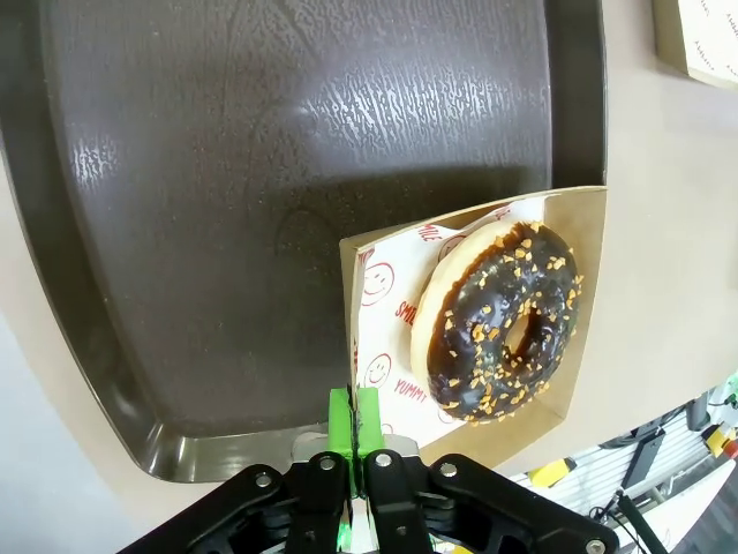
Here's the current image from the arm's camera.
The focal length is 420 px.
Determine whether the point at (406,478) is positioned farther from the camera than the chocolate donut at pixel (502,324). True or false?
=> False
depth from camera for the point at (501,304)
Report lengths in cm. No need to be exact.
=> About 15 cm
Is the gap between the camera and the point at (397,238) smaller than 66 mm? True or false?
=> False
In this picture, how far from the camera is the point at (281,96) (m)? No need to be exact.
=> About 0.17 m
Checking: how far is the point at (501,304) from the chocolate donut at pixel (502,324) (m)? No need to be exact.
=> About 0.01 m
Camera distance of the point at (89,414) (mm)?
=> About 229 mm
